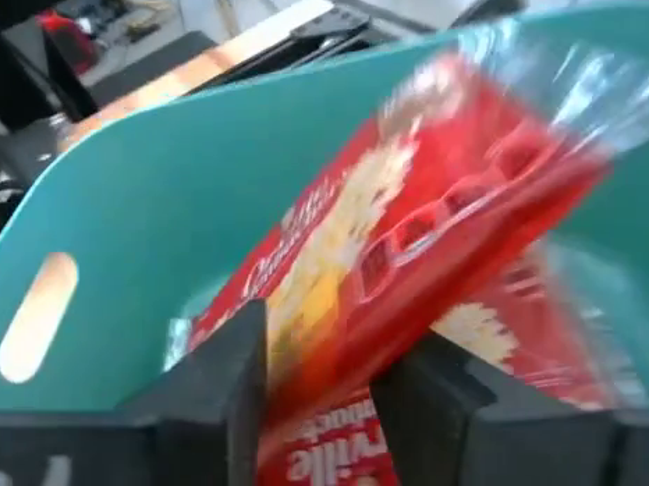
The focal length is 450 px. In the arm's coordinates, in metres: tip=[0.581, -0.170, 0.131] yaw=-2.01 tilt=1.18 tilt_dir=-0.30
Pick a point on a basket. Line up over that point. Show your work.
Basket: pixel (155, 208)
Spot straight below the gripper: (322, 314)
Gap right in the image ≈ -0.099 m
Gap up in the image ≈ 0.123 m
Image right, in the arm's axes = (cos(yaw), sin(yaw)) = (cos(-2.01), sin(-2.01)) = (-0.425, -0.905)
Image up, in the arm's axes = (-sin(yaw), cos(yaw)) = (0.905, -0.425)
Move = gap right × image right + gap up × image up = -0.099 × (-0.425, -0.905) + 0.123 × (0.905, -0.425) = (0.153, 0.037) m
Goal = tip + move = (0.581, -0.170) + (0.153, 0.037) = (0.734, -0.133) m
Length of the move = √(0.153² + 0.037²) = 0.157 m
Lined up before the move (within 0.02 m)? 0.157 ≥ 0.02, so no
